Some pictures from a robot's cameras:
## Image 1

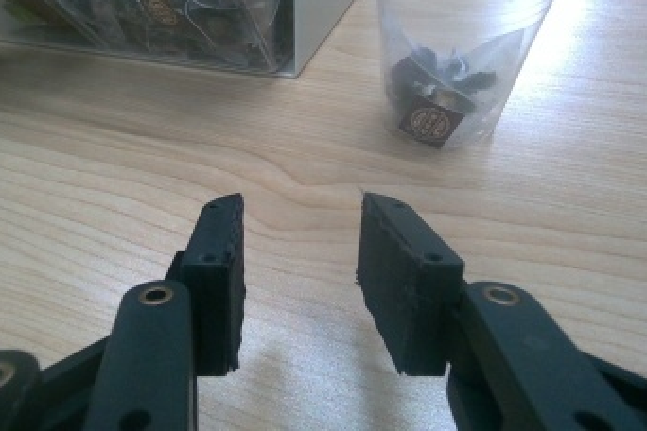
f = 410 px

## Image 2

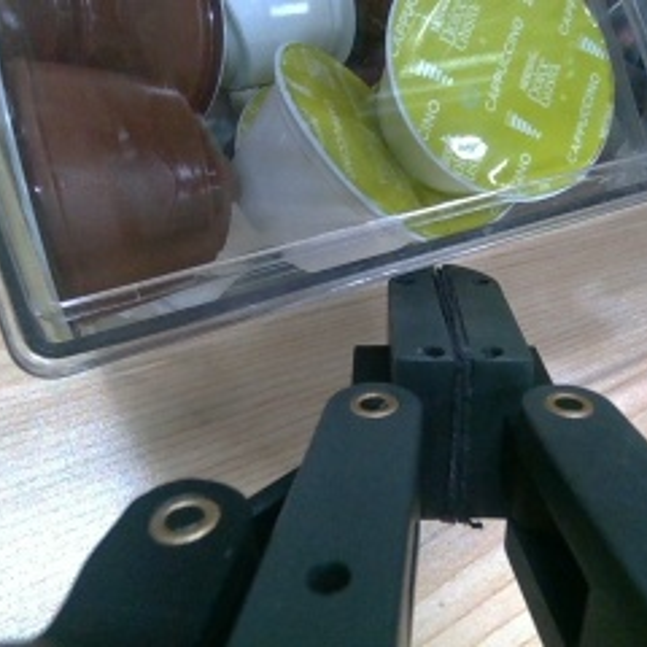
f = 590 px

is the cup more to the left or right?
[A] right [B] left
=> B
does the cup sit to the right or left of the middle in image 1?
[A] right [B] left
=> A
